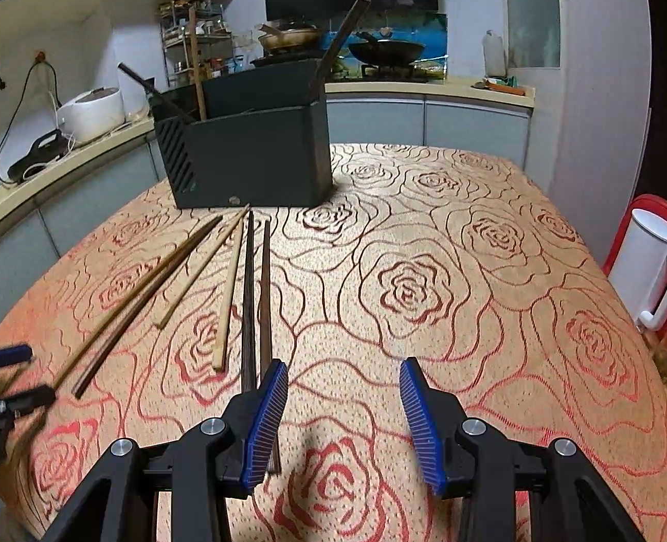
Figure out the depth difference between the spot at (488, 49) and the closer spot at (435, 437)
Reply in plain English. By about 1023 millimetres.
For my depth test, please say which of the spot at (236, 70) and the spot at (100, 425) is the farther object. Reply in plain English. The spot at (236, 70) is deeper.
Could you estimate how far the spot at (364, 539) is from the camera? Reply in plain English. About 95 millimetres from the camera.
